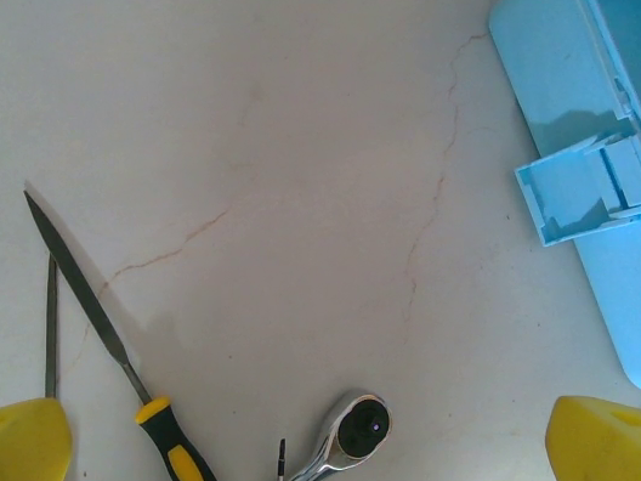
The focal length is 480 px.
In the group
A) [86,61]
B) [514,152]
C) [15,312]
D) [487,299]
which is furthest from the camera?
[514,152]

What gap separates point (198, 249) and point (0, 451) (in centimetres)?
16.4

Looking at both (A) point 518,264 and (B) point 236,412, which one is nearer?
(B) point 236,412

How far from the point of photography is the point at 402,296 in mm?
258

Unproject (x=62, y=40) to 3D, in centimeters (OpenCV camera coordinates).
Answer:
(-12.9, -10.0, 23.3)

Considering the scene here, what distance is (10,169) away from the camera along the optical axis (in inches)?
8.55

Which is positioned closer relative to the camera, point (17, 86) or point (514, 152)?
point (17, 86)

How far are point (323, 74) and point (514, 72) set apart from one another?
0.379ft

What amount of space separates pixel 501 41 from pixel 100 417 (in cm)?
29.9

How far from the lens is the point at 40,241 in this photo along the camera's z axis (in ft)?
0.71

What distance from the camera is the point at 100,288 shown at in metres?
0.22

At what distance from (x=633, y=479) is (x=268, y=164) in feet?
0.68

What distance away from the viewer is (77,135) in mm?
227

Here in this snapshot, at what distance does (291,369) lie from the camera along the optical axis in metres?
0.24

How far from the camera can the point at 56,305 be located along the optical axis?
8.38 inches

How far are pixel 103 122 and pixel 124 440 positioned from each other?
15.2 cm

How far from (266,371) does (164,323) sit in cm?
5.4

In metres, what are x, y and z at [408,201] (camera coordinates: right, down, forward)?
(0.049, -0.022, 0.267)

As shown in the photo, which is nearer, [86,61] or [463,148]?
[86,61]

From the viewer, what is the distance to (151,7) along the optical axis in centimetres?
24.7

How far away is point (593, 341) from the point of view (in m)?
0.28

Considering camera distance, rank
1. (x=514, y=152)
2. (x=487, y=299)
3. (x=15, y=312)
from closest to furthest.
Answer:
(x=15, y=312) → (x=487, y=299) → (x=514, y=152)

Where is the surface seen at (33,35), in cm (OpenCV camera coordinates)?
(-14.2, -10.2, 23.0)
